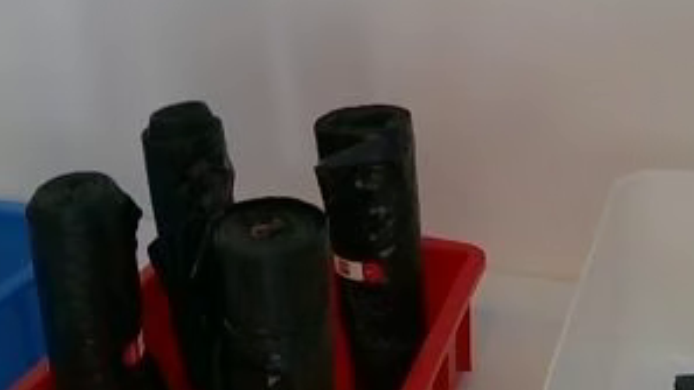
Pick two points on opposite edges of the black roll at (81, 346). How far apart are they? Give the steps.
True span ≈ 3.8 cm
Opposite edges: (46, 353), (141, 337)
Span in the image = √((141 - 46)² + (353 - 337)²) = 96 px
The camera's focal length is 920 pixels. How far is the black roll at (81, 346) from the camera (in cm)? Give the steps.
Distance from the camera = focal length × true span / span in the image = 920 × 3.8 / 96 = 36.4 cm
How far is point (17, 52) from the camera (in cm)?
67.1
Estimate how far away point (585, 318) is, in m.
0.396
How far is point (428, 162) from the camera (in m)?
0.613
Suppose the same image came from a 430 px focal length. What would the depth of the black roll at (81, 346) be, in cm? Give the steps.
Distance from the camera = focal length × true span / span in the image = 430 × 3.8 / 96 = 17.0 cm
